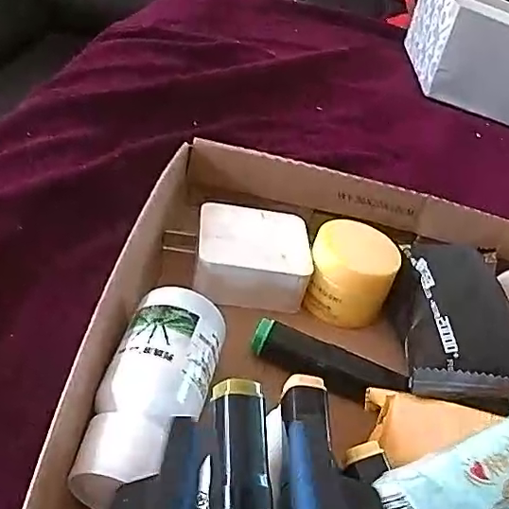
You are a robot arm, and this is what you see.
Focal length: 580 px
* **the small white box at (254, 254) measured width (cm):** 4.8
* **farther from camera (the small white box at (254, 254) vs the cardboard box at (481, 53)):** cardboard box
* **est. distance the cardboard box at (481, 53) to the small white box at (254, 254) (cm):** 36.2
